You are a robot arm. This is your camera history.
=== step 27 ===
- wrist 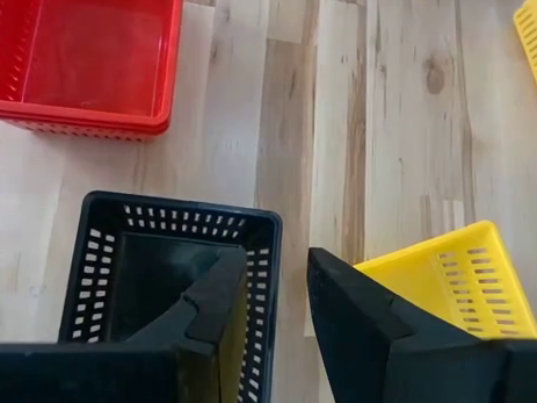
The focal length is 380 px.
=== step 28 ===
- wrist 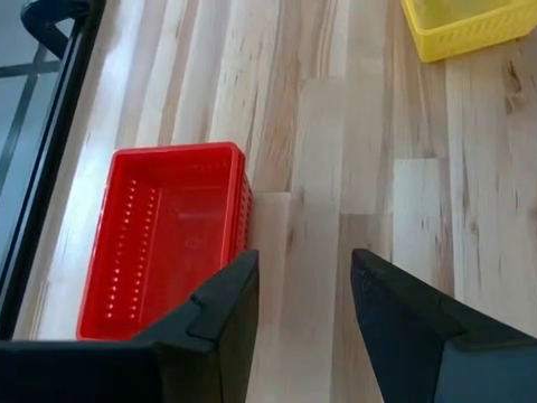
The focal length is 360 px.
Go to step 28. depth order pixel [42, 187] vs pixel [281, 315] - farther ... pixel [42, 187]
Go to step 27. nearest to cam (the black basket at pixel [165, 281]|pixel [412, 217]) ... the black basket at pixel [165, 281]
